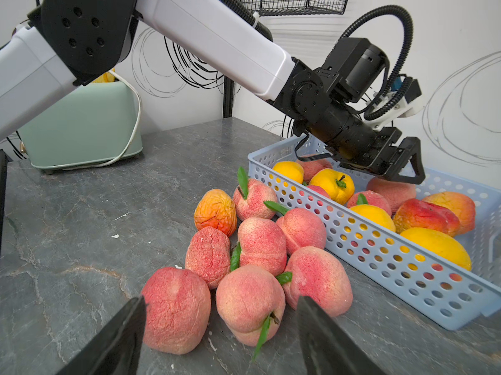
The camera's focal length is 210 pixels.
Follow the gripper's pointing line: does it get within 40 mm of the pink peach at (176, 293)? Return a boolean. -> false
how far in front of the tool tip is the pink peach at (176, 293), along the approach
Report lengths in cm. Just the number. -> 6.9
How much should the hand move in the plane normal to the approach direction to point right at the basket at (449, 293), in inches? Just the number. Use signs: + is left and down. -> [-9.7, 4.3]
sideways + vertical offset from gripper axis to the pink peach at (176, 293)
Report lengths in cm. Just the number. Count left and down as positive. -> [4.2, 8.0]
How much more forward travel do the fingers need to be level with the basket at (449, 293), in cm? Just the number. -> 9.4
